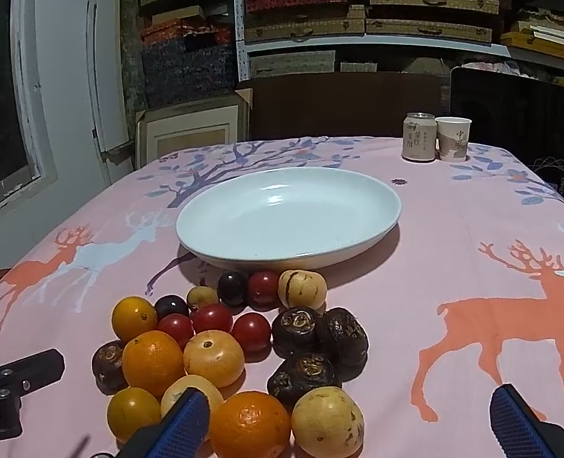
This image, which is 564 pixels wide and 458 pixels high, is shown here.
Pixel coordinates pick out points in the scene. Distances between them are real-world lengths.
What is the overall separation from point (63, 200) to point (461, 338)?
1.657 meters

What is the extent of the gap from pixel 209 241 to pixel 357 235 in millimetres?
169

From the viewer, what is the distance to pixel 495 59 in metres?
1.197

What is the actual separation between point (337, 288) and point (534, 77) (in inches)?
61.43

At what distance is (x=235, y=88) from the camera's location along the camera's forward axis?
62.91 inches

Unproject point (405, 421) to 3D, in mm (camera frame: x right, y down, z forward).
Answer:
(70, 113, 173)

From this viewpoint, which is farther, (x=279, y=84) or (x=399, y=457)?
(x=279, y=84)

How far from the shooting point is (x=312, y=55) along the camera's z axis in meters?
1.452

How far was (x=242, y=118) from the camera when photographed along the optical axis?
1544 mm

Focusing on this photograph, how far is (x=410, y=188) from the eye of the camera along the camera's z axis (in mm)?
506

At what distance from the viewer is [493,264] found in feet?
0.997

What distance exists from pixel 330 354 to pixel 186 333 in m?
0.113

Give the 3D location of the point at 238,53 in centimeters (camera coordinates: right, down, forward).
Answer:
(-24.2, -84.2, 152.1)

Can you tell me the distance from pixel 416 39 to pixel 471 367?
145.3 centimetres

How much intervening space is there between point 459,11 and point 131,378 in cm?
160.1

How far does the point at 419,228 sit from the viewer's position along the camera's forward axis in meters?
0.388

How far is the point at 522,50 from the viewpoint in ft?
3.605

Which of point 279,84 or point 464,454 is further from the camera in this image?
point 279,84

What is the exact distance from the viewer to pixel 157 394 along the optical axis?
20.5cm

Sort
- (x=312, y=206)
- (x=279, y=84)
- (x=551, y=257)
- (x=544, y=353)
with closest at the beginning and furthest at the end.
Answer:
(x=544, y=353) → (x=551, y=257) → (x=312, y=206) → (x=279, y=84)

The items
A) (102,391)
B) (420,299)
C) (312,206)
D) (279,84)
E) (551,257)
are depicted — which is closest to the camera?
(102,391)

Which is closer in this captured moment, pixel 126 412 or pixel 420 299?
pixel 126 412

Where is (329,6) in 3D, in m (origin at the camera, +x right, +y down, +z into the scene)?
(0.145, -0.974, 1.283)
